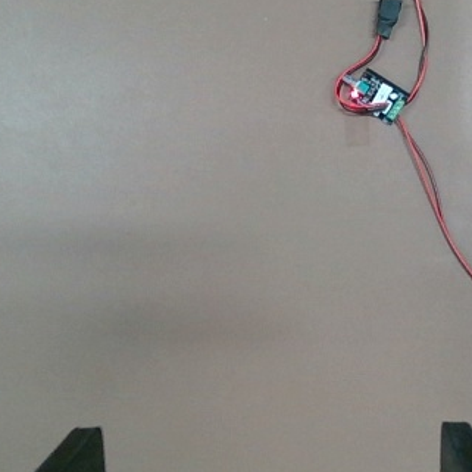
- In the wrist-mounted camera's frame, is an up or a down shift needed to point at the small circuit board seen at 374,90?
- up
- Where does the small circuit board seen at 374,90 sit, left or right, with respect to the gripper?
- right
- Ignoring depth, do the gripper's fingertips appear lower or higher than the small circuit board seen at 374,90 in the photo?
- lower
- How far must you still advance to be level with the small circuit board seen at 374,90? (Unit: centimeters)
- 39.6 cm
